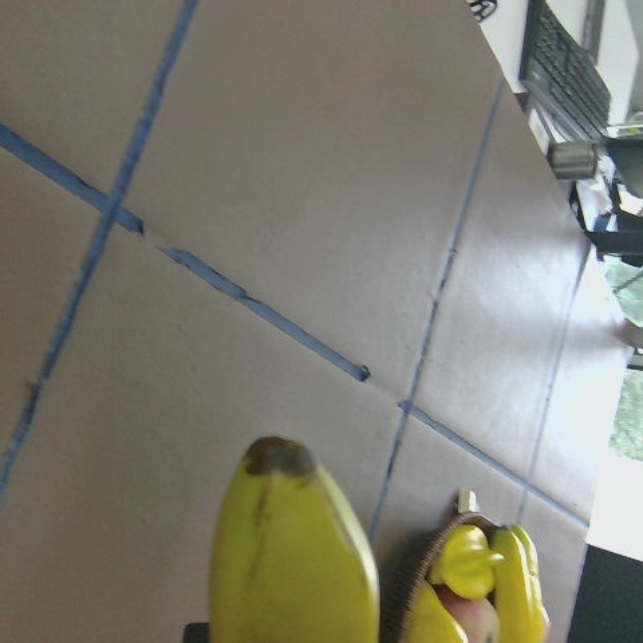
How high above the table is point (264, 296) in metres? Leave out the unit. 0.000
